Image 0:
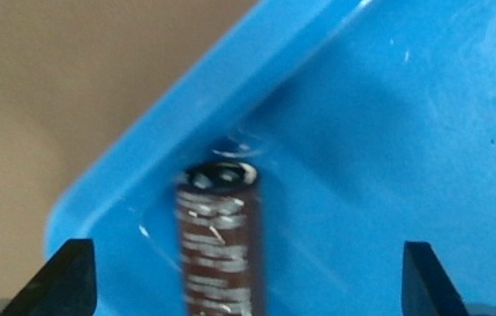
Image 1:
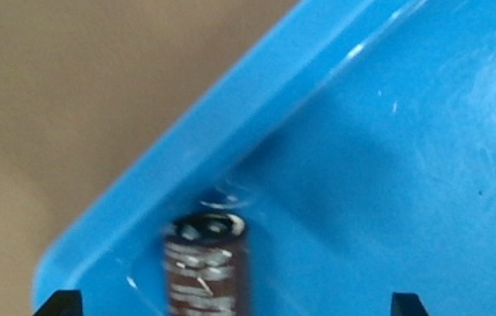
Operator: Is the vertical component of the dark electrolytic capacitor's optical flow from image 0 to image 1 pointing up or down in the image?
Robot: Down
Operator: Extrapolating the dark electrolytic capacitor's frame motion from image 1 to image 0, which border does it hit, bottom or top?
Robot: Top
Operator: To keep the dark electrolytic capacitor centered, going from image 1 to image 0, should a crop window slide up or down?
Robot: Up
